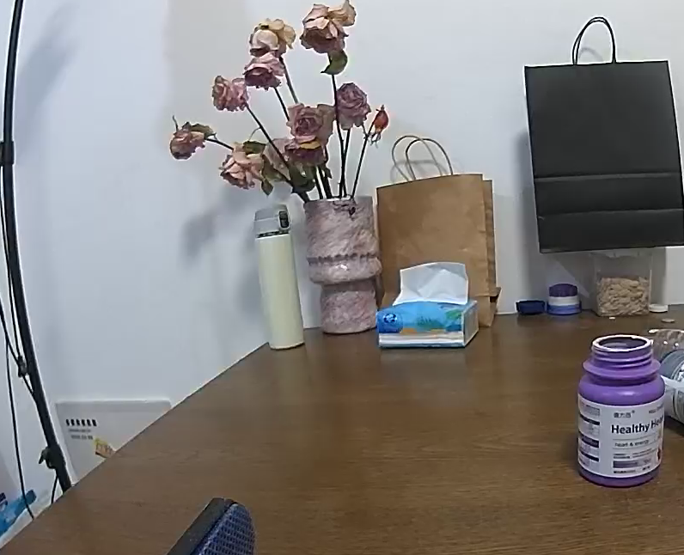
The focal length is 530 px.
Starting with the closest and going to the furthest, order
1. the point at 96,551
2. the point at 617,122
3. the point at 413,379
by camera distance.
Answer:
the point at 96,551 → the point at 413,379 → the point at 617,122

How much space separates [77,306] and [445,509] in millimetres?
1202

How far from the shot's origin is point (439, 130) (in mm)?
968

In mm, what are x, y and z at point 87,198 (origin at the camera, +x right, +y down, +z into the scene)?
(-645, -211, 1209)

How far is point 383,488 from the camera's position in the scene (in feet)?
1.235

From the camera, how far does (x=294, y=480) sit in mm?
411

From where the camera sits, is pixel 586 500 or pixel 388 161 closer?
pixel 586 500

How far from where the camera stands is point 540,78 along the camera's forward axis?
80.8 cm

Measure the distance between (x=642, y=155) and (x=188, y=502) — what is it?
81.1 cm

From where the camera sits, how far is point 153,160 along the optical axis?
3.752 feet

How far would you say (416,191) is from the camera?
0.945 metres

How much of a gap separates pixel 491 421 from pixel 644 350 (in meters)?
0.193

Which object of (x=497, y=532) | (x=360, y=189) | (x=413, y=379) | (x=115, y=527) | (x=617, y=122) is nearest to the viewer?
(x=497, y=532)

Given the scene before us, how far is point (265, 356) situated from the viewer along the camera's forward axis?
86.5 cm

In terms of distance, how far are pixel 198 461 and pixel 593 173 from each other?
72.1 cm

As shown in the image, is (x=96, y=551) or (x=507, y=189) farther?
(x=507, y=189)

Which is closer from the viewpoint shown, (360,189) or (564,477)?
(564,477)

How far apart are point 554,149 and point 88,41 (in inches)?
45.69

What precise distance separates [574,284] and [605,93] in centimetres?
37.1

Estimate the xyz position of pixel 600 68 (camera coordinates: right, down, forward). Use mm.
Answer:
(407, -369, 768)

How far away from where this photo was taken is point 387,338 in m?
0.795

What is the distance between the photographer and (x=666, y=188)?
745 millimetres

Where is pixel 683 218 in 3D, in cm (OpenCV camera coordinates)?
(55.0, -11.5, 73.8)
